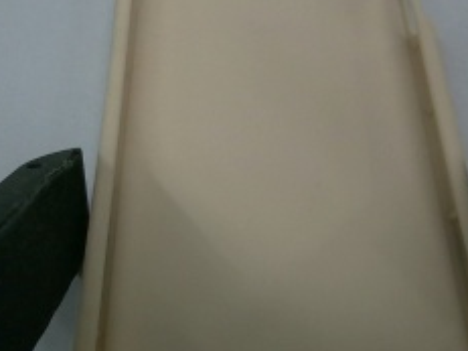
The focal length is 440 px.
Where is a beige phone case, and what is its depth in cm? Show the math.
Location: (288, 264)
Opposite edges: (102, 142), (458, 142)
Size in the image = 458 − 102 = 356 px
Actual size ≈ 7.4 cm
Distance = focal length × actual size ÷ size in the image = 440 × 7.4 ÷ 356 = 9.1 cm
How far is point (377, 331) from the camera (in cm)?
8.2
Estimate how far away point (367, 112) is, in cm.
9.8
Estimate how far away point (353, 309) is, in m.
0.084
